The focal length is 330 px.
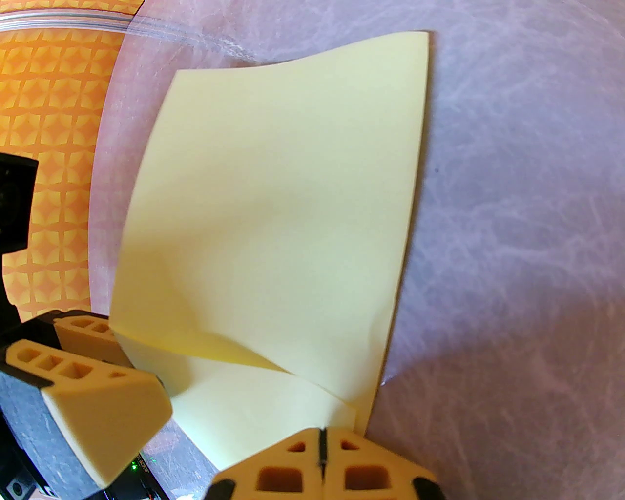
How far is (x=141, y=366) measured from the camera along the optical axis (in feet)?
0.339

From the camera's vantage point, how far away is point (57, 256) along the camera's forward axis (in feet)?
1.525

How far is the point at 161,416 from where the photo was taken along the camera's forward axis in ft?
0.284

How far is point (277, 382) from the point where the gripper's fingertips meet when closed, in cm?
2.1

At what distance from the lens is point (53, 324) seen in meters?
0.099

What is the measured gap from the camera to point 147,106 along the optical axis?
21.1 centimetres

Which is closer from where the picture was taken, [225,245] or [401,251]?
[401,251]

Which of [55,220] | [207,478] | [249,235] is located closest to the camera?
[249,235]

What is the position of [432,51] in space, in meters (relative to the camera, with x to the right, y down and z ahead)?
(0.028, -0.053, 0.062)

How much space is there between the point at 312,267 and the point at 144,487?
0.448 m

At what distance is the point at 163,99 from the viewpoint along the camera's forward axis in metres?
0.183

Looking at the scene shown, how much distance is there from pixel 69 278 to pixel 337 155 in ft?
2.095

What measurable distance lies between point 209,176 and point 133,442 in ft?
0.293

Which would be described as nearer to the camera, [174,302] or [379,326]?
[379,326]

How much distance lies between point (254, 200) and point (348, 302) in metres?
0.041

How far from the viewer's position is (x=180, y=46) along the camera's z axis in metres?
0.169

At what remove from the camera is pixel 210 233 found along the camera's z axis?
4.00 inches

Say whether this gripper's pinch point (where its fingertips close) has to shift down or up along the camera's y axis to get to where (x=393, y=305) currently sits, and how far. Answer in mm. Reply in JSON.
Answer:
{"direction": "up", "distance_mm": 40}

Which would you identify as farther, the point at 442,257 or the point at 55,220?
the point at 55,220

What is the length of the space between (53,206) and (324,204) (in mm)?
620

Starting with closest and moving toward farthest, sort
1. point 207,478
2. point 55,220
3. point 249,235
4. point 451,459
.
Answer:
point 451,459
point 249,235
point 207,478
point 55,220

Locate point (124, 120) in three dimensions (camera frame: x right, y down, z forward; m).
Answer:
(-0.206, -0.157, 0.271)

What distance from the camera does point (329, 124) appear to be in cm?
8.1

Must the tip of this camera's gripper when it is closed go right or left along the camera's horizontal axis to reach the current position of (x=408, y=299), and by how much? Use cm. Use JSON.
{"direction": "right", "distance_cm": 1.9}

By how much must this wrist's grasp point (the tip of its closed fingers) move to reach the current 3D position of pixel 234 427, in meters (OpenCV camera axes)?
(-0.033, 0.009, 0.017)

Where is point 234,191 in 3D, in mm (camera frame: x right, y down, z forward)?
(-26, -24, 98)

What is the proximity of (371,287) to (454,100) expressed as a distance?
0.160 feet
